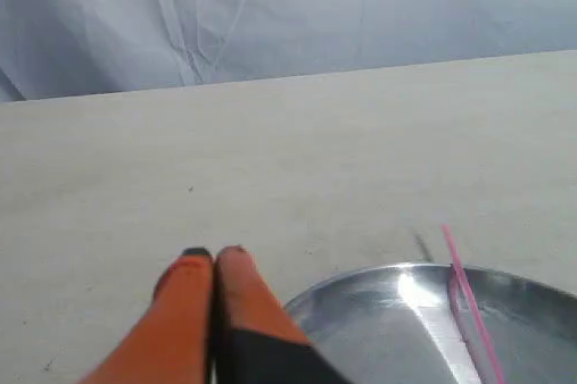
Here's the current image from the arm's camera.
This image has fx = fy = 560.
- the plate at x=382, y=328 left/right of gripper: right
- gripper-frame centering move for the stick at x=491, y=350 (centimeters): 16.0 right / 15.8 down
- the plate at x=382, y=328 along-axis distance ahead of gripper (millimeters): 181
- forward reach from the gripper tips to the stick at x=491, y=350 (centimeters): 16.3
